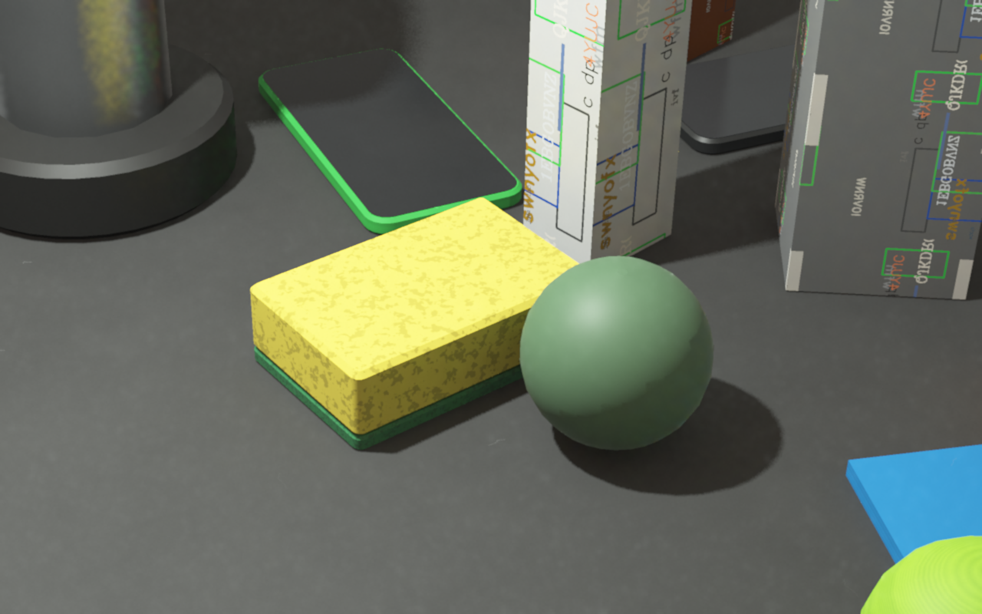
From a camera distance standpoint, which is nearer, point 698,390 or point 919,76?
point 698,390

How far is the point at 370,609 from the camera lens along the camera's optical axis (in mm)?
574

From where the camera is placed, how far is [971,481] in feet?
2.037

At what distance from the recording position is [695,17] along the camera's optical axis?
87.8 cm

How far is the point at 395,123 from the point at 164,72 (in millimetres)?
108

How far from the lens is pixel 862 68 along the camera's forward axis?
0.669m

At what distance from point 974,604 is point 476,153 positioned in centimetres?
36.4

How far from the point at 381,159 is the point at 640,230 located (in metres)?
0.123

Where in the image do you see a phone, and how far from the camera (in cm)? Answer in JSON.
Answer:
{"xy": [386, 139], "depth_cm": 80.4}

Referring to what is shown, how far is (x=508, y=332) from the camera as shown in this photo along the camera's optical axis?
65.7 cm

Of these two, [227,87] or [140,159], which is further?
[227,87]

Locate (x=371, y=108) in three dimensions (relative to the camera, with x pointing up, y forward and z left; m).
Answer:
(0.090, 0.827, 0.054)

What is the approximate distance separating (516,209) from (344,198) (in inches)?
2.86

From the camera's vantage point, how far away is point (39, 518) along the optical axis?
606 millimetres

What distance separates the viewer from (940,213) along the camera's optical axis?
27.63 inches

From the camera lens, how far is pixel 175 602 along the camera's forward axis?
0.575m

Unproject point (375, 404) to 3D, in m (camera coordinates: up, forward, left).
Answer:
(-0.033, 0.630, 0.040)

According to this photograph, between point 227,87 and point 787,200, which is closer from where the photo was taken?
point 787,200
